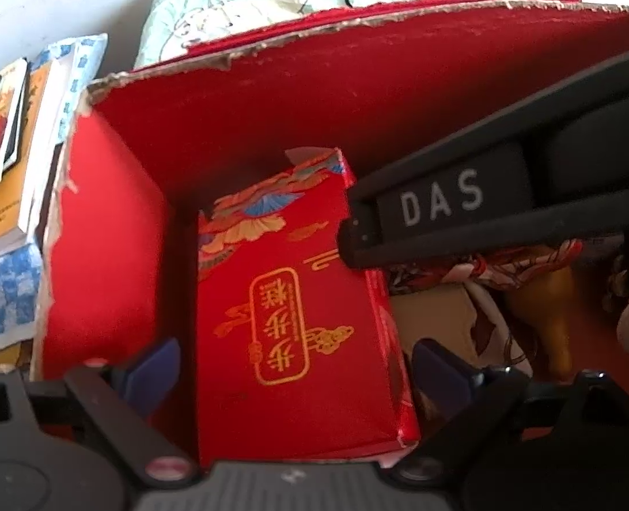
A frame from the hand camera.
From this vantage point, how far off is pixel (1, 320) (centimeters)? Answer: Maybe 28.8 cm.
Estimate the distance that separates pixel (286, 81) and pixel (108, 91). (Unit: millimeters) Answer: That's roughly 78 mm.
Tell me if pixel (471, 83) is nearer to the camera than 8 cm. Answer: No.
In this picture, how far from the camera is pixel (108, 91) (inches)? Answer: Around 6.3 in.
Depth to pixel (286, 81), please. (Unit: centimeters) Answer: Roughly 17.3 cm from the viewpoint.
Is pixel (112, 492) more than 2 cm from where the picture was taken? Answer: Yes.
